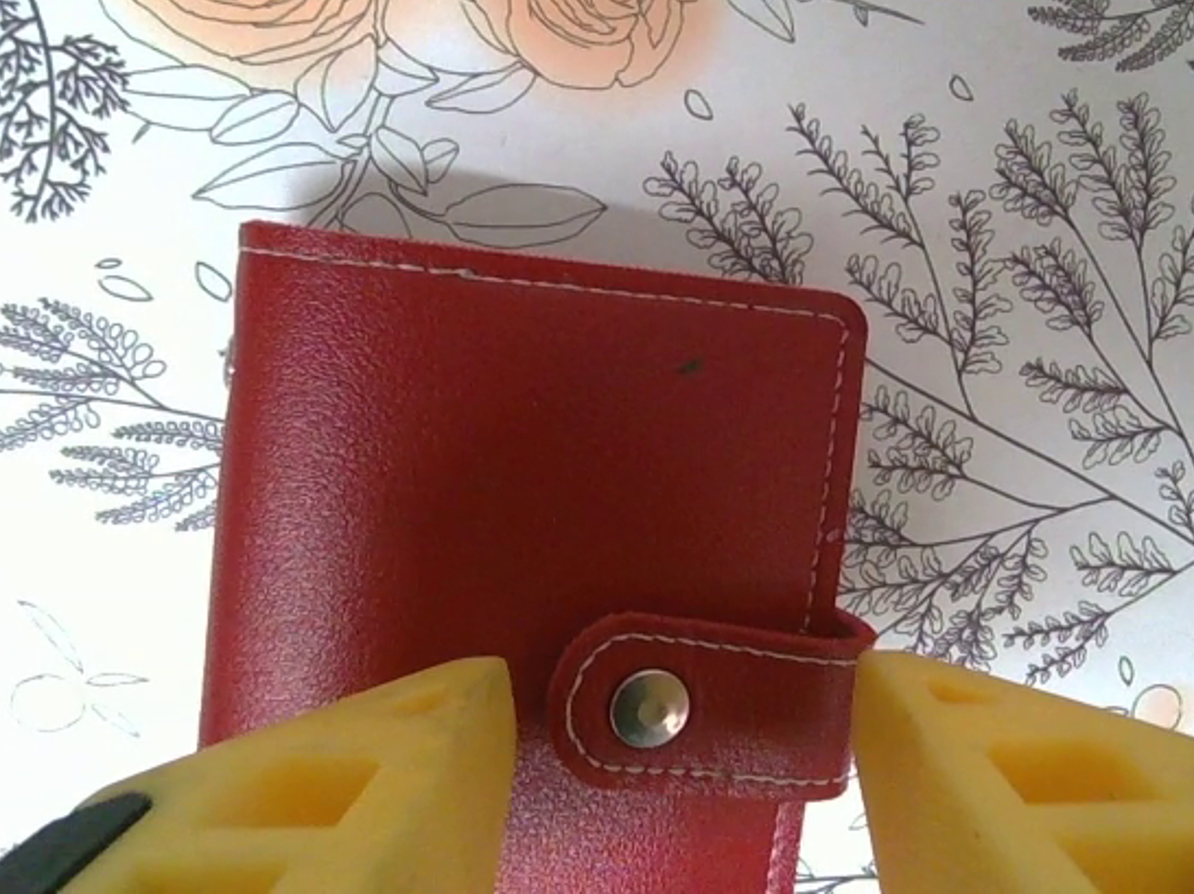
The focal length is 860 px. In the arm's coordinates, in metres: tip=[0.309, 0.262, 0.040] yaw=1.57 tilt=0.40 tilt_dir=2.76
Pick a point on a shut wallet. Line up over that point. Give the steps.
Shut wallet: at (517, 479)
Going straight down, the gripper lands at: (685, 690)
Error right in the image ≈ -0.018 m
Error up in the image ≈ 0.024 m
Image right, in the arm's axes = (cos(yaw), sin(yaw)) = (cos(1.57), sin(1.57)) = (0.001, 1.000)
Image up, in the arm's axes = (-sin(yaw), cos(yaw)) = (-1.000, 0.001)
Move = error right × image right + error up × image up = -0.018 × (0.001, 1.000) + 0.024 × (-1.000, 0.001) = (-0.024, -0.018) m
Target = tip + move = (0.309, 0.262) + (-0.024, -0.018) = (0.285, 0.244) m
Length of the move = √((-0.024)² + (-0.018)²) = 0.030 m
Lined up before the move (within 0.02 m)? 0.030 ≥ 0.02, so no
